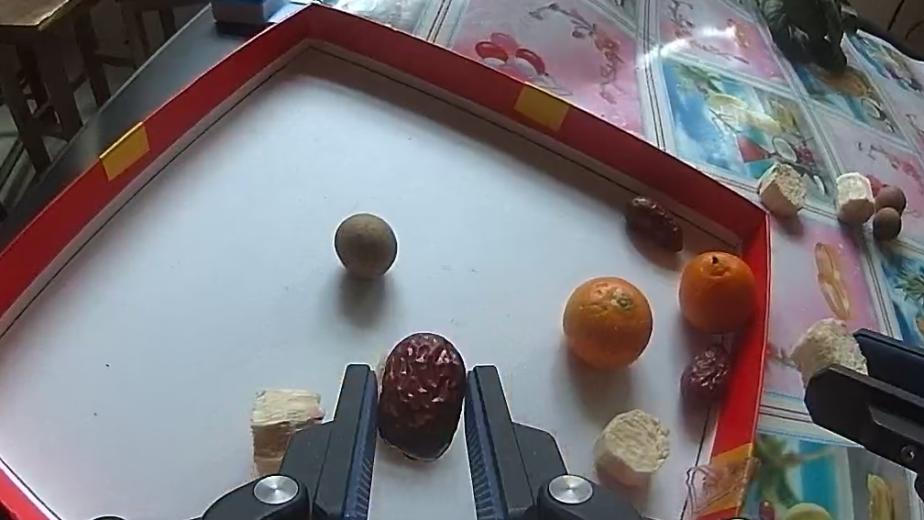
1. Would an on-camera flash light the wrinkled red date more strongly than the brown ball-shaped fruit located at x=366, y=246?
yes
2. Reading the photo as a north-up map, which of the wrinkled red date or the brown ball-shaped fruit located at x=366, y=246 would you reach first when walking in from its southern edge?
the wrinkled red date
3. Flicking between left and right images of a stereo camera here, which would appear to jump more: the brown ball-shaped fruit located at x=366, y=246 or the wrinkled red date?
the wrinkled red date
